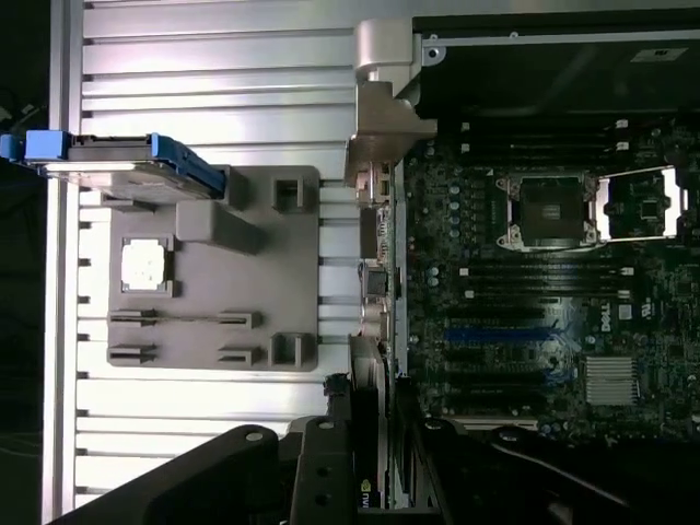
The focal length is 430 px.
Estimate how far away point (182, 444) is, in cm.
44.0
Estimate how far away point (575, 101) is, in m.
0.380
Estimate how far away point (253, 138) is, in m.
0.448
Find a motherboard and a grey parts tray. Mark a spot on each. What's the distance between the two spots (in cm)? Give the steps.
Motherboard: at (552, 229), depth: about 40.4 cm
Grey parts tray: at (214, 279), depth: about 43.6 cm
Offset across the image: about 33.1 cm
Depth offset = 43.6 - 40.4 = 3.2 cm
Straight-line distance = sqrt(offset across the image^2 + depth offset^2) = sqrt(33.1^2 + 3.2^2) = 33.3 cm
